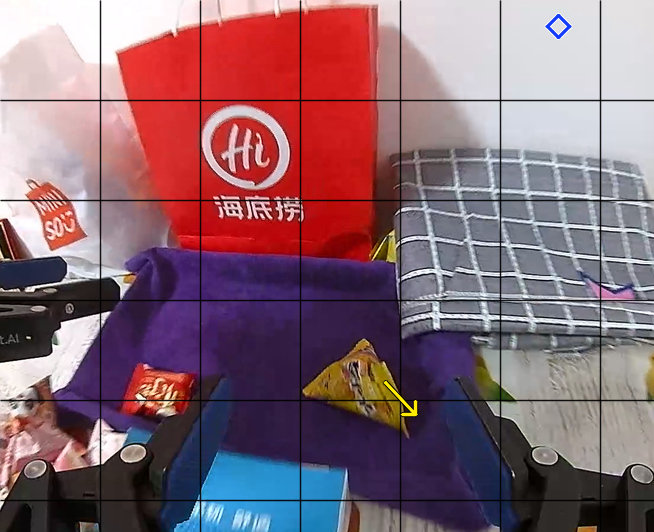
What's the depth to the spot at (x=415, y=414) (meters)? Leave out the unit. 0.261
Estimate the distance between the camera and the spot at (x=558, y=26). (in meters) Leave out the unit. 0.273
